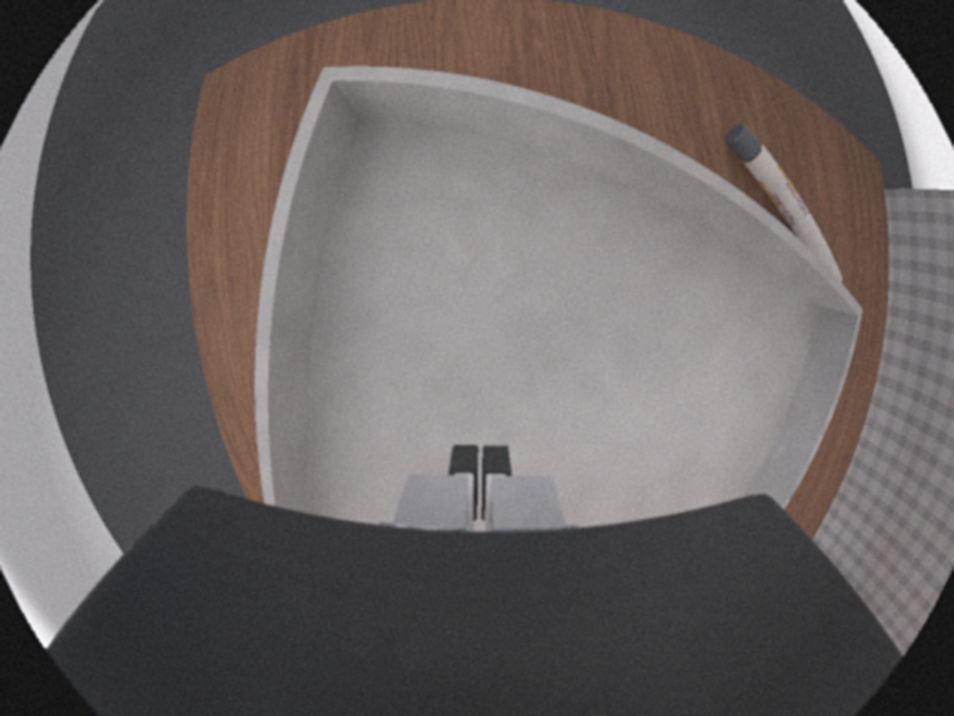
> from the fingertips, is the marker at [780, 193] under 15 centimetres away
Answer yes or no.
No
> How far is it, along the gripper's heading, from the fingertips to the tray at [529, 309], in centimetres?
It's 3.7 centimetres.
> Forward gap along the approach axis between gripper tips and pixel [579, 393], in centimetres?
Roughly 3.7 centimetres.
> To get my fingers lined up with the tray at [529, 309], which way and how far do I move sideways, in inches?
Probably 0.8 inches to the right.
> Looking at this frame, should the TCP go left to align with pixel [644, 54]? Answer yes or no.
No
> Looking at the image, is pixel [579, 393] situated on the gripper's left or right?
I'd say right.
